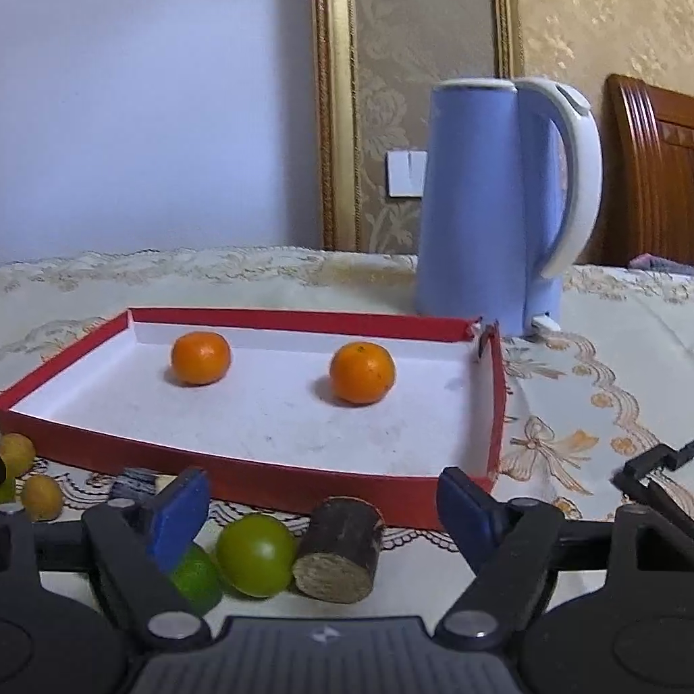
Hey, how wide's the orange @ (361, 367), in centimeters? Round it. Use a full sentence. To grasp the orange @ (361, 367), the gripper must open about 4 centimeters.
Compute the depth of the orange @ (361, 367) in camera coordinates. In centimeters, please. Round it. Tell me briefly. From the lens, the orange @ (361, 367) is about 33 centimeters away.
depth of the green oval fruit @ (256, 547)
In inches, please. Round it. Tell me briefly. The depth of the green oval fruit @ (256, 547) is 8 inches.
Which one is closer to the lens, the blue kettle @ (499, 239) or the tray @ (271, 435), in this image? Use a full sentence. Between the blue kettle @ (499, 239) and the tray @ (271, 435), the one closer to the camera is the tray.
